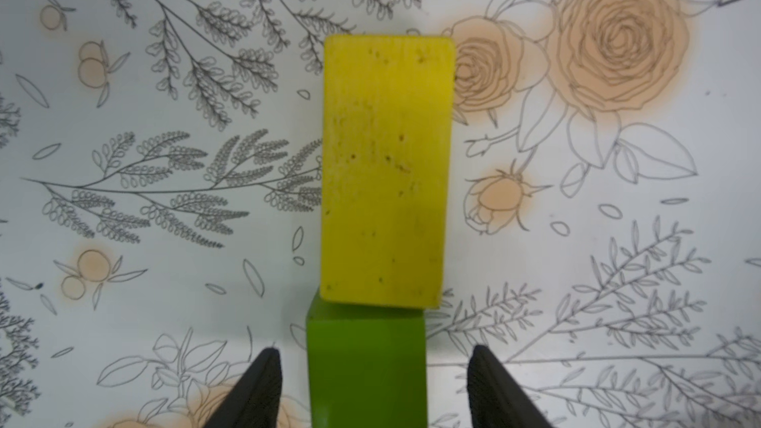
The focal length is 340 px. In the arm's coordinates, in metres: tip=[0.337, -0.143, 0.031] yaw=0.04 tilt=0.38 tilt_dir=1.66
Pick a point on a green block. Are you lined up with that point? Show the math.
Green block: at (366, 343)
Spot straight below the gripper: (369, 362)
Gap right in the image ~ -0.001 m
Gap up in the image ~ 0.012 m
Image right, in the arm's axes = (cos(yaw), sin(yaw)) = (cos(0.04), sin(0.04)) = (0.999, 0.040)
Image up, in the arm's axes = (-sin(yaw), cos(yaw)) = (-0.040, 0.999)
Move = gap right * image right + gap up * image up = -0.001 * (0.999, 0.040) + 0.012 * (-0.040, 0.999) = (-0.001, 0.012) m
Target = tip + move = (0.337, -0.143) + (-0.001, 0.012) = (0.336, -0.131) m
Distance to move = sqrt((-0.001)**2 + 0.012**2) = 0.012 m
Lined up (within 0.02 m)? 0.012 < 0.02, so yes
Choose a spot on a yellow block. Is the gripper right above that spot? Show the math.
Yellow block: at (389, 78)
Spot straight below the gripper: (369, 362)
Gap right in the image ~ 0.005 m
Gap up in the image ~ 0.072 m
Image right, in the arm's axes = (cos(yaw), sin(yaw)) = (cos(0.04), sin(0.04)) = (0.999, 0.040)
Image up, in the arm's axes = (-sin(yaw), cos(yaw)) = (-0.040, 0.999)
Move = gap right * image right + gap up * image up = 0.005 * (0.999, 0.040) + 0.072 * (-0.040, 0.999) = (0.002, 0.072) m
Target = tip + move = (0.337, -0.143) + (0.002, 0.072) = (0.339, -0.071) m
Distance to move = sqrt(0.002**2 + 0.072**2) = 0.072 m
Lined up (within 0.02 m)? 0.072 >= 0.02, so no
